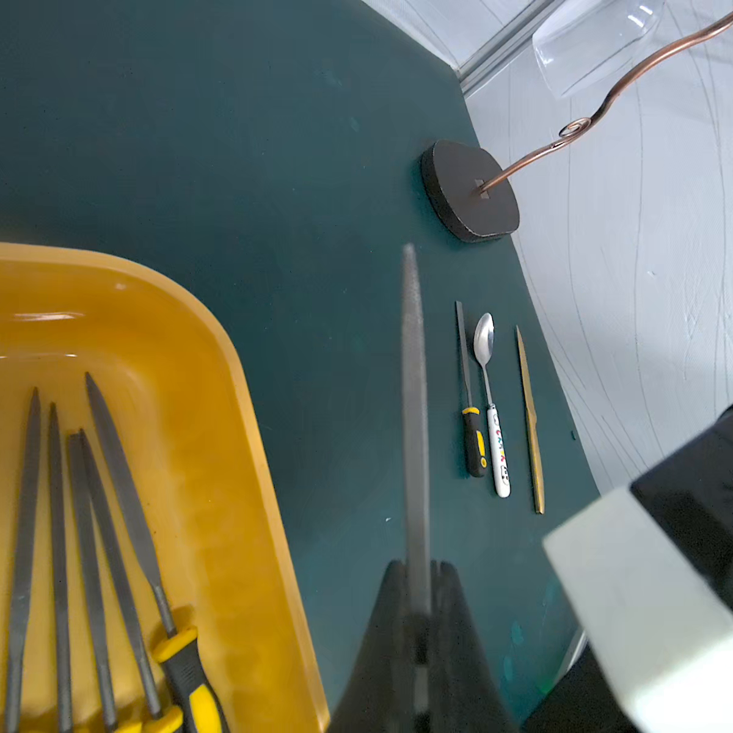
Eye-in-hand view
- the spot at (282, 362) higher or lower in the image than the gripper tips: higher
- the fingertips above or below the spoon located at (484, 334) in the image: below
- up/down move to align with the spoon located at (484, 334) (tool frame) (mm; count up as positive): -92
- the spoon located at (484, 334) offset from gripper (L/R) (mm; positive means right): 65
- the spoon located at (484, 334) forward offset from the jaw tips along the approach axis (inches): 13.4
